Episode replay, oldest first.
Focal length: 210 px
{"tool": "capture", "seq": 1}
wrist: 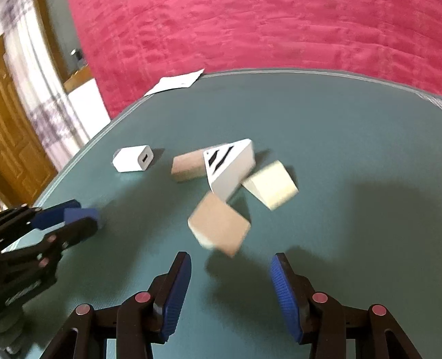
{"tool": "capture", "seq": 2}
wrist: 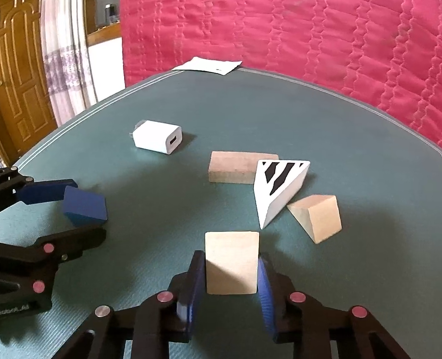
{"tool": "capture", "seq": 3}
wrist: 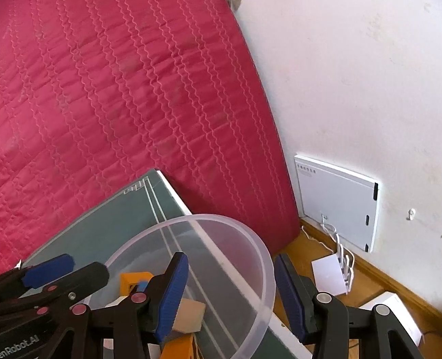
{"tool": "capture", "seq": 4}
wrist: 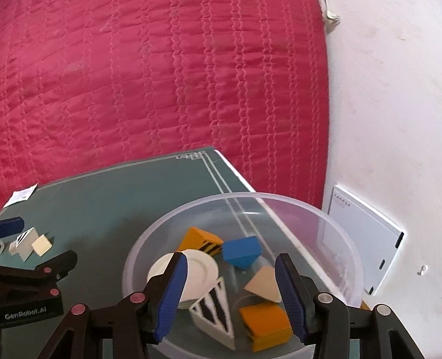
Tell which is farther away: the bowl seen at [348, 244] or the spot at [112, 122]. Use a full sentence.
Of the bowl seen at [348, 244] and the spot at [112, 122], the camera is farther from the spot at [112, 122].
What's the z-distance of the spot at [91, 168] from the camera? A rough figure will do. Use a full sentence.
The spot at [91, 168] has a depth from the camera of 24 inches.
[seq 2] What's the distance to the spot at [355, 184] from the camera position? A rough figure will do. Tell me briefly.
The depth of the spot at [355, 184] is 7 inches.
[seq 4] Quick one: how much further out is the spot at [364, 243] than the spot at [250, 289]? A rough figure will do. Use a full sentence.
Measured from the camera, the spot at [364, 243] sits behind the spot at [250, 289] by 20 inches.
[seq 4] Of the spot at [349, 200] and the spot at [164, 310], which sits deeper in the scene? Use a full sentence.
From the camera's viewpoint, the farther of the spot at [349, 200] and the spot at [164, 310] is the spot at [349, 200].
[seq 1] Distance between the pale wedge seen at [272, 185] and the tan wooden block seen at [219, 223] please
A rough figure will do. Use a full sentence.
The distance of the pale wedge seen at [272, 185] from the tan wooden block seen at [219, 223] is about 2 inches.
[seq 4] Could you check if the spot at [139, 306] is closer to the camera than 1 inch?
No
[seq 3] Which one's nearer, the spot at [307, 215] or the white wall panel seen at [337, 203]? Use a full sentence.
Of the spot at [307, 215] and the white wall panel seen at [337, 203], the shallower in depth is the white wall panel seen at [337, 203].
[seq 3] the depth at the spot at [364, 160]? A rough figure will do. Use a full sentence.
From the lens, the spot at [364, 160] is about 21 inches away.
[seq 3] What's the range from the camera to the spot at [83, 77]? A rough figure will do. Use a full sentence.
The spot at [83, 77] has a depth from the camera of 20 inches.
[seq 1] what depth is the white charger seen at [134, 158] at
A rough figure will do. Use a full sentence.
The white charger seen at [134, 158] lies at roughly 9 inches from the camera.
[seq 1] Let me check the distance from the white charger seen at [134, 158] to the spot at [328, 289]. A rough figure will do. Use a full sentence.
A straight line from the white charger seen at [134, 158] to the spot at [328, 289] would be 9 inches long.
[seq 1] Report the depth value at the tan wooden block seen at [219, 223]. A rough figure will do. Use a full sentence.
The z-distance from the camera to the tan wooden block seen at [219, 223] is 6 inches.
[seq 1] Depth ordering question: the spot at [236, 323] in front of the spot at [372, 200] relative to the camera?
Yes
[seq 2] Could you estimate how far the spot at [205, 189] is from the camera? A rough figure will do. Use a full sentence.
The image puts the spot at [205, 189] at a depth of 7 inches.
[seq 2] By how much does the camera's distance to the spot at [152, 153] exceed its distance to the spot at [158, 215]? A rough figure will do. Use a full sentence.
Along the depth axis, the spot at [152, 153] lies beyond the spot at [158, 215] by 2 inches.
